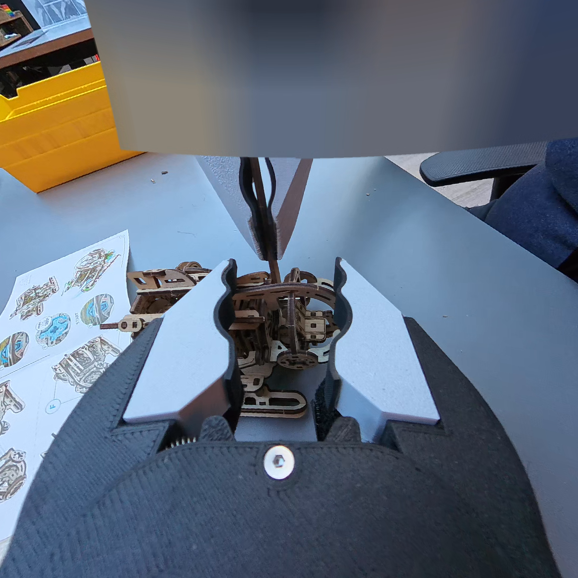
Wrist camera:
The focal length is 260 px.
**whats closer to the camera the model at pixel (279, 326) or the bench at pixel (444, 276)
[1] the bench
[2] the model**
[2] the model

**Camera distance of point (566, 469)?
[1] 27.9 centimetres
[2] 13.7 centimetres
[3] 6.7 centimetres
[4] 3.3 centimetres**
[2] 13.7 centimetres

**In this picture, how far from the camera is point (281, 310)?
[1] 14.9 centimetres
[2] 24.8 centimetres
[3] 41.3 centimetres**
[1] 14.9 centimetres

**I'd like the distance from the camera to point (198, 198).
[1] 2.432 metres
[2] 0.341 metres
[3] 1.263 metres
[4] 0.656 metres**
[2] 0.341 metres

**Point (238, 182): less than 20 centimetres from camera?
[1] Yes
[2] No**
[1] Yes

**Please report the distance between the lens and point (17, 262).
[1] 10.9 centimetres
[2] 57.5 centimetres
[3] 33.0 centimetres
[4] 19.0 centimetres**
[3] 33.0 centimetres

